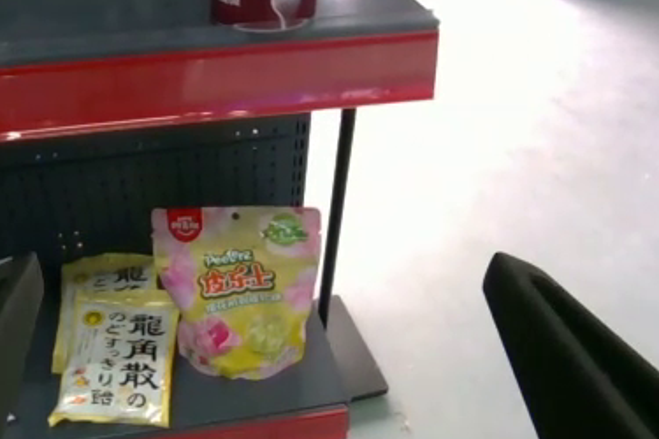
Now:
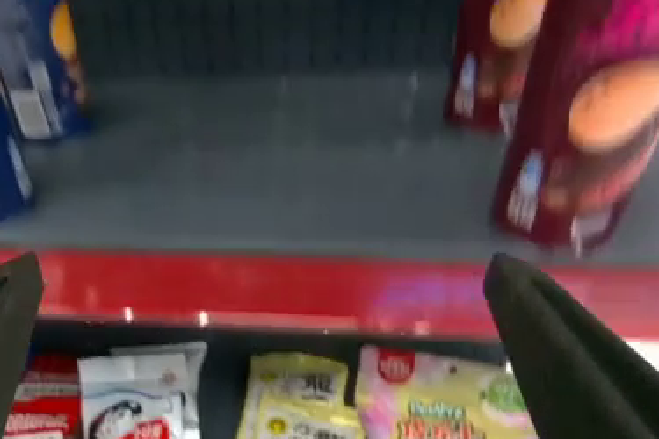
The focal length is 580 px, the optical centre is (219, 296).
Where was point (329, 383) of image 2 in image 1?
[141, 273]
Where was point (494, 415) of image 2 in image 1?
[278, 250]
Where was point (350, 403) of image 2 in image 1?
[164, 287]
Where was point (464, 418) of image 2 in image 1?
[254, 260]
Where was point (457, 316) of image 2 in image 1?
[184, 99]
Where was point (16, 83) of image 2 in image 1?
out of view
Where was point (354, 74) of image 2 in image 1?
out of view
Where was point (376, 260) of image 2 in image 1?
[97, 51]
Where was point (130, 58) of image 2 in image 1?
out of view
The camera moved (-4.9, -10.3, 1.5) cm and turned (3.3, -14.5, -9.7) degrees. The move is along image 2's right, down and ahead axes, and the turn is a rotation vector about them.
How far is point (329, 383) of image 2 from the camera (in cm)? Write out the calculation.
In image 1: (141, 273)
Lens distortion: small
Without the rotation = (141, 273) rotated by (-3.3, 14.5, 9.7) degrees = (290, 306)
Disparity in y = 306 − 383 = -77 px
Pixels from centre = 306 − 296 = 10 px
Depth = (focal length × move down − pixels from centre × move ahead) ÷ disparity = (580 × (-10.3) − 10 × 1.5) ÷ (-77) = (-5974 − 15) ÷ (-77) = -5989 ÷ (-77) = 77.8 cm
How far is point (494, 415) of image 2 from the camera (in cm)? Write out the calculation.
In image 1: (278, 250)
Lens distortion: small
Without the rotation = (278, 250) rotated by (-3.3, 14.5, 9.7) degrees = (437, 306)
Disparity in y = 306 − 415 = -109 px
Pixels from centre = 306 − 296 = 10 px
Depth = (focal length × move down − pixels from centre × move ahead) ÷ disparity = (580 × (-10.3) − 10 × 1.5) ÷ (-109) = (-5974 − 15) ÷ (-109) = -5989 ÷ (-109) = 54.9 cm
